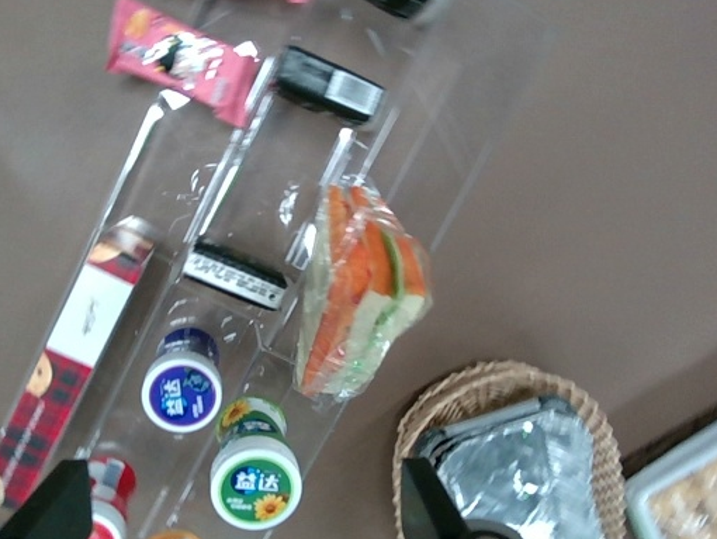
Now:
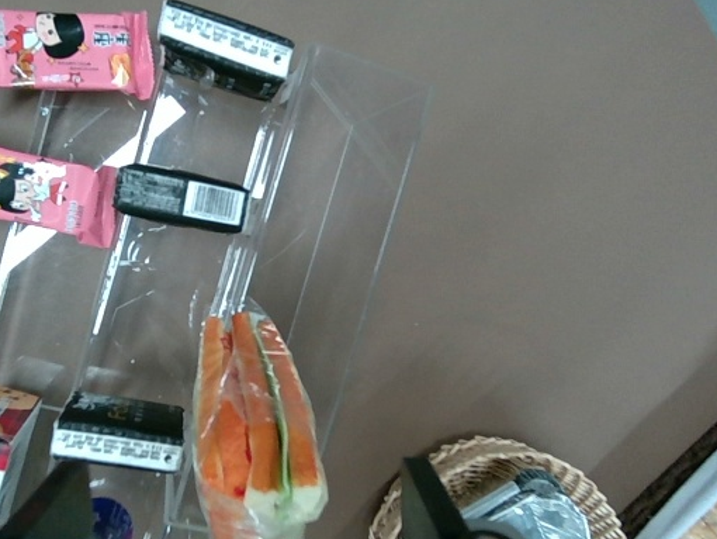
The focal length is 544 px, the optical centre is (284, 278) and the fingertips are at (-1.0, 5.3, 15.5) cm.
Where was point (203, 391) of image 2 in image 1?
[330, 229]
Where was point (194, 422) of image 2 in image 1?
[315, 254]
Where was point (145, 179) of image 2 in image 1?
[302, 61]
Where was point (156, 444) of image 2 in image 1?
[265, 282]
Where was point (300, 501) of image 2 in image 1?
[406, 307]
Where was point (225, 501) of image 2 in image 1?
[342, 305]
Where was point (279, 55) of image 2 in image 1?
out of view
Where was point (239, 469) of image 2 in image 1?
[362, 279]
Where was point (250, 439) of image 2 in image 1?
[369, 264]
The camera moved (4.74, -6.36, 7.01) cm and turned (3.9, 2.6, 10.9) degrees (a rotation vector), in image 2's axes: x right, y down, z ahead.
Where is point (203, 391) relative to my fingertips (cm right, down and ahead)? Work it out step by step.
In image 1: (330, 229)
Lens distortion: small
With the camera's turn undone = (330, 229) rotated by (-3.9, -2.6, -10.9) degrees = (299, 261)
Shift in y = 261 - 391 = -130 px
Pixels from centre = 261 - 278 = -17 px
Depth = (focal length · move down - pixels from centre · move ahead) / shift = (544 · (-6.36) - (-17) · 7.01) / (-130) = (-3459.84 - (-119.17)) / (-130) = -3340.67 / (-130) = 25.7 cm
Right of the camera = (x - centre x) · depth / focal length = (203 - 284) · 25.7 / 544 = -3.8 cm
Down from the camera = (y - centre y) · depth / focal length = (391 - 278) · 25.7 / 544 = 5.3 cm
Offset = (right, down, depth) - fingertips = (-3.8, 5.3, 25.7) - (-1.0, 5.3, 15.5) = (-2.8, 0.0, 10.2) cm
Between the fingers? no
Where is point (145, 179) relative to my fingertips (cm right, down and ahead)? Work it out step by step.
In image 1: (302, 61)
Lens distortion: small
With the camera's turn undone = (302, 61) rotated by (-3.9, -2.6, -10.9) degrees = (240, 105)
Shift in x = 240 - 145 = 95 px
Pixels from centre = 240 - 284 = -44 px
Depth = (focal length · move right - pixels from centre · move ahead) / shift = (544 · 4.74 - (-44) · 7.01) / 95 = (2578.56 - (-308.44)) / 95 = 2887 / 95 = 30.4 cm
Right of the camera = (x - centre x) · depth / focal length = (145 - 284) · 30.4 / 544 = -7.8 cm
Down from the camera = (y - centre y) · depth / focal length = (179 - 278) · 30.4 / 544 = -5.5 cm
Offset = (right, down, depth) - fingertips = (-7.8, -5.5, 30.4) - (-1.0, 5.3, 15.5) = (-6.8, -10.8, 14.9) cm
Between the fingers? no
